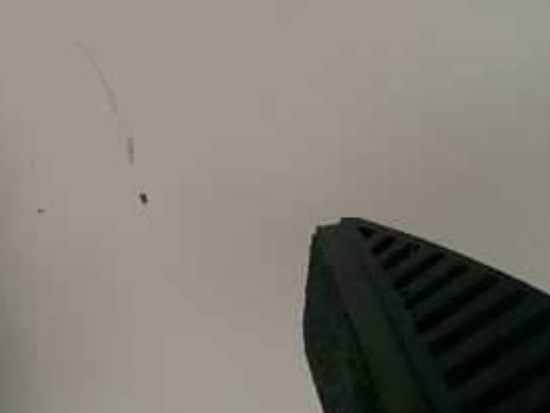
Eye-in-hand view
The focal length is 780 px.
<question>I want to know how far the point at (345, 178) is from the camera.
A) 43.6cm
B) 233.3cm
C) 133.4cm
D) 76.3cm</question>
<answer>A</answer>
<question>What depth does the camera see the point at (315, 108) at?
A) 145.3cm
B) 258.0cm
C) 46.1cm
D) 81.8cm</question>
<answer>C</answer>
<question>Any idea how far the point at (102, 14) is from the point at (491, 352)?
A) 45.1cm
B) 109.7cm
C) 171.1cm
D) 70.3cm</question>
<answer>A</answer>
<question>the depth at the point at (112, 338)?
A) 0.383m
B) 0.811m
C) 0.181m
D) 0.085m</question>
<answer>A</answer>
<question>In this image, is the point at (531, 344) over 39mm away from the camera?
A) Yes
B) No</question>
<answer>A</answer>
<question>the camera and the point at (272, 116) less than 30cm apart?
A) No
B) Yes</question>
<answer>A</answer>
